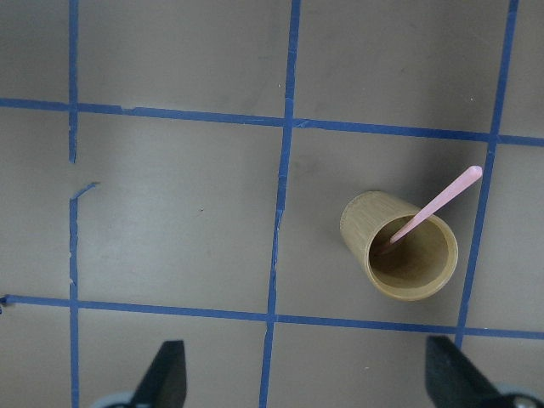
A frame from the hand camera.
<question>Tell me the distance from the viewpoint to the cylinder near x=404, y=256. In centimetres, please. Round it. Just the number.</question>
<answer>44</answer>
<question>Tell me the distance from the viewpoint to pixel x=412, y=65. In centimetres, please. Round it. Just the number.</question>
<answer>44</answer>
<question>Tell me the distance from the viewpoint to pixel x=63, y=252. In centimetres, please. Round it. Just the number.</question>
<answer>48</answer>
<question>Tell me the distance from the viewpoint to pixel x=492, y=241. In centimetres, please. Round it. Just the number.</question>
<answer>47</answer>
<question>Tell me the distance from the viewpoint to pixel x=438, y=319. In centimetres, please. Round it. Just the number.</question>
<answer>49</answer>
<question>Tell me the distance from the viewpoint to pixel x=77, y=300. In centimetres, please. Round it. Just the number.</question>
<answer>49</answer>
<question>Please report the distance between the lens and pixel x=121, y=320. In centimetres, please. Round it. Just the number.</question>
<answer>49</answer>
